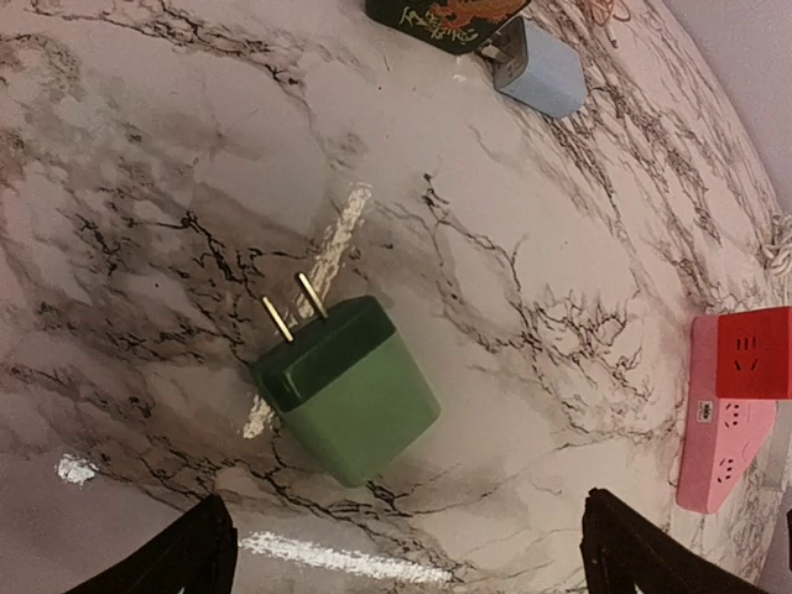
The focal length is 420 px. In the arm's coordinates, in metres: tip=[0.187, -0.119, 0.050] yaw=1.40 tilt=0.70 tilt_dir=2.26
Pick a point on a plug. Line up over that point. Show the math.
Plug: at (344, 384)
Going straight down, the gripper lands at: (366, 491)
Offset right in the image ~ -0.007 m
Offset up in the image ~ 0.033 m
Image right, in the arm's axes = (cos(yaw), sin(yaw)) = (cos(1.40), sin(1.40)) = (0.170, 0.985)
Image up, in the arm's axes = (-sin(yaw), cos(yaw)) = (-0.985, 0.170)
Move = offset right * image right + offset up * image up = -0.007 * (0.170, 0.985) + 0.033 * (-0.985, 0.170) = (-0.034, -0.001) m
Target = tip + move = (0.187, -0.119) + (-0.034, -0.001) = (0.153, -0.120) m
Length of the move = sqrt((-0.034)**2 + (-0.001)**2) = 0.034 m
Lined up before moving (within 0.02 m)? 0.034 >= 0.02, so no
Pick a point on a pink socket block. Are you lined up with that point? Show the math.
Pink socket block: at (727, 430)
Going straight down, the gripper lands at: (366, 491)
Offset right in the image ~ 0.275 m
Offset up in the image ~ -0.031 m (measured parallel to the ground, though from here the point appears above the landing spot)
Image right, in the arm's axes = (cos(yaw), sin(yaw)) = (cos(1.40), sin(1.40)) = (0.170, 0.985)
Image up, in the arm's axes = (-sin(yaw), cos(yaw)) = (-0.985, 0.170)
Move = offset right * image right + offset up * image up = 0.275 * (0.170, 0.985) + (-0.031) * (-0.985, 0.170) = (0.077, 0.266) m
Target = tip + move = (0.187, -0.119) + (0.077, 0.266) = (0.264, 0.147) m
Length of the move = sqrt(0.077**2 + 0.266**2) = 0.277 m
Lined up (within 0.02 m)? 0.277 >= 0.02, so no
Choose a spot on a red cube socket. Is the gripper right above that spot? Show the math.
Red cube socket: at (755, 352)
Going straight down, the gripper lands at: (366, 491)
Offset right in the image ~ 0.253 m
Offset up in the image ~ 0.027 m
Image right, in the arm's axes = (cos(yaw), sin(yaw)) = (cos(1.40), sin(1.40)) = (0.170, 0.985)
Image up, in the arm's axes = (-sin(yaw), cos(yaw)) = (-0.985, 0.170)
Move = offset right * image right + offset up * image up = 0.253 * (0.170, 0.985) + 0.027 * (-0.985, 0.170) = (0.016, 0.254) m
Target = tip + move = (0.187, -0.119) + (0.016, 0.254) = (0.203, 0.135) m
Length of the move = sqrt(0.016**2 + 0.254**2) = 0.255 m
Lined up (within 0.02 m)? 0.255 >= 0.02, so no
